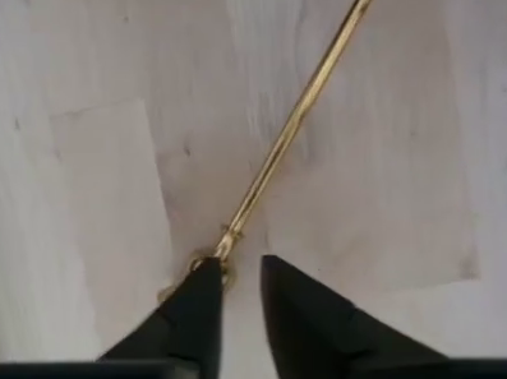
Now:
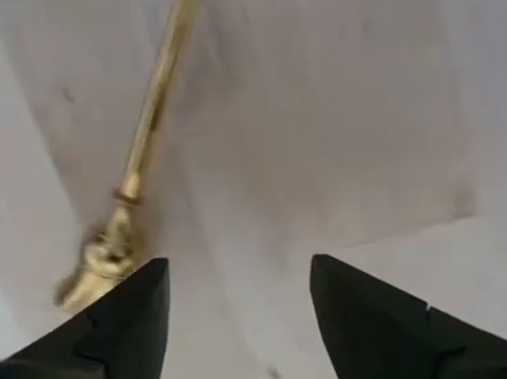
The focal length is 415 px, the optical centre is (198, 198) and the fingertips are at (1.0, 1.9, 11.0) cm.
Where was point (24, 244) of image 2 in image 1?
[125, 262]
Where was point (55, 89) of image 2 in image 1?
[178, 144]
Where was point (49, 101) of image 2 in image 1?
[170, 152]
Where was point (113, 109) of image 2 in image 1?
[225, 165]
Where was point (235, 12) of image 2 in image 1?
[325, 112]
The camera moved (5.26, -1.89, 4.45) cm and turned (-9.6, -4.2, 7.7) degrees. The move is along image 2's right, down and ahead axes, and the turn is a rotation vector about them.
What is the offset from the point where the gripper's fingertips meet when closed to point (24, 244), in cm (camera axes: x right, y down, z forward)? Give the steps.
Match in image 1: (125, 262)
Lens distortion: small
Without the rotation = (125, 262) rotated by (9.6, 4.2, -7.7) degrees = (161, 199)
Parallax in x = 161 - 24 = 137 px
Pixels from centre = 161 - 198 = -37 px
Depth = (focal length * move right - pixels from centre * move ahead) / parallax = (415 * 5.26 - (-37) * 4.45) / 137 = (2182.9 - (-164.65)) / 137 = 2347.55 / 137 = 17.1 cm
Right of the camera = (x - centre x) * depth / focal length = (24 - 198) * 17.1 / 415 = -7.2 cm
Down from the camera = (y - centre y) * depth / focal length = (244 - 198) * 17.1 / 415 = 1.9 cm
From the fingertips = (right, down, depth) - fingertips = (-7.2, 1.9, 17.1) - (1.0, 1.9, 11.0) = (-8.2, 0.0, 6.1) cm
Would closing now pinch that exact spot? no
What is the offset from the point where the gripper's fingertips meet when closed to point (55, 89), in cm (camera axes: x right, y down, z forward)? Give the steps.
Match in image 1: (178, 144)
Lens distortion: small
Without the rotation = (178, 144) rotated by (9.6, 4.2, -7.7) degrees = (196, 73)
Parallax in x = 196 - 55 = 141 px
Pixels from centre = 196 - 198 = -2 px
Depth = (focal length * move right - pixels from centre * move ahead) / parallax = (415 * 5.26 - (-2) * 4.45) / 141 = (2182.9 - (-8.9)) / 141 = 2191.8 / 141 = 15.5 cm
Right of the camera = (x - centre x) * depth / focal length = (55 - 198) * 15.5 / 415 = -5.3 cm
Down from the camera = (y - centre y) * depth / focal length = (89 - 198) * 15.5 / 415 = -4.1 cm
From the fingertips = (right, down, depth) - fingertips = (-5.3, -4.1, 15.5) - (1.0, 1.9, 11.0) = (-6.3, -6.0, 4.5) cm
Would closing now pinch that exact spot? no
